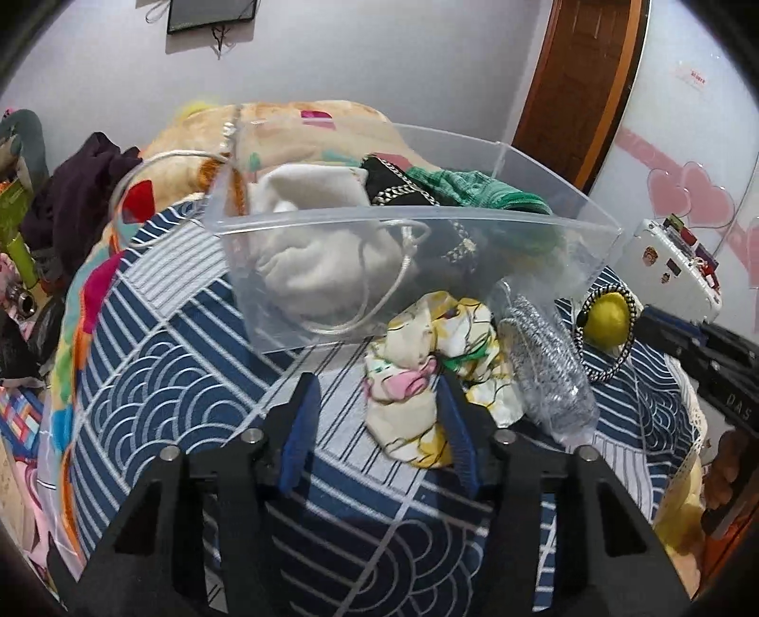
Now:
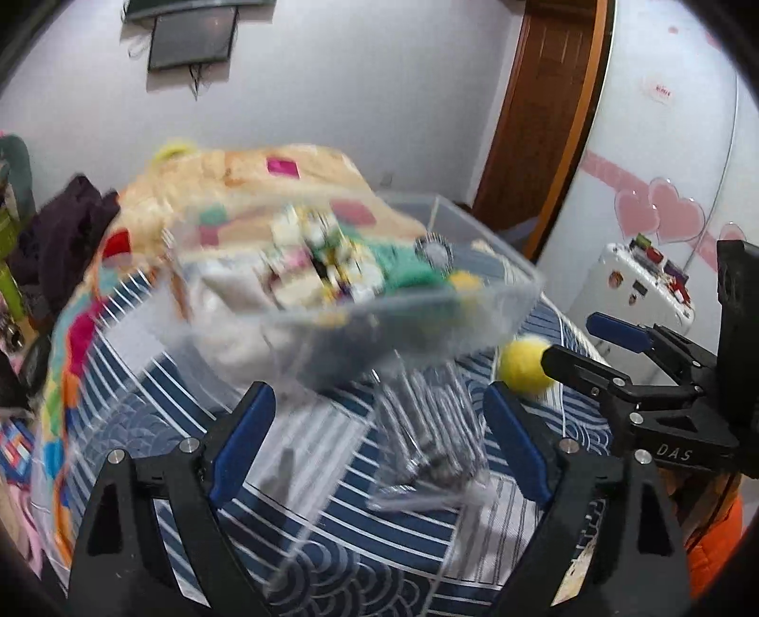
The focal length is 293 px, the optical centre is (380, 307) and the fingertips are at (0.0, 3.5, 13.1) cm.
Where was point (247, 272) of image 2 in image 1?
[335, 167]
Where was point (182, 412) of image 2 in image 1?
[226, 357]
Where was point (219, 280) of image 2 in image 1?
[298, 177]
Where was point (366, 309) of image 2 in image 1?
[481, 217]
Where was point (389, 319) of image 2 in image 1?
[496, 239]
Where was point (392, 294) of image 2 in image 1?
[499, 209]
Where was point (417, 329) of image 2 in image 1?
[509, 263]
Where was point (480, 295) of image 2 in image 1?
[572, 230]
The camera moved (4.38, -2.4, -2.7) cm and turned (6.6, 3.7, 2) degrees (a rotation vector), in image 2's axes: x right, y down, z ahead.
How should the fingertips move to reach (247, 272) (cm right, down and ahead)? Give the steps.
Match in image 1: (335, 167)
Lens distortion: too large to triangulate
Estimated depth ≈ 15.0 cm
Right of the camera ≈ -7.4 cm
Down from the camera ≈ -1.9 cm
Offset = (right, down, depth) − fingertips = (-7.4, -1.9, 15.0) − (0.0, 3.5, 13.1) = (-7.4, -5.4, 1.9) cm
Between the fingers? no
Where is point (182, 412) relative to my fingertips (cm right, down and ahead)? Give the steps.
Match in image 1: (226, 357)
Lens distortion: too large to triangulate
Estimated depth ≈ 14.0 cm
Right of the camera ≈ -12.1 cm
Down from the camera ≈ 6.4 cm
Offset = (right, down, depth) − fingertips = (-12.1, 6.4, 14.0) − (0.0, 3.5, 13.1) = (-12.1, 2.9, 0.9) cm
Between the fingers? no
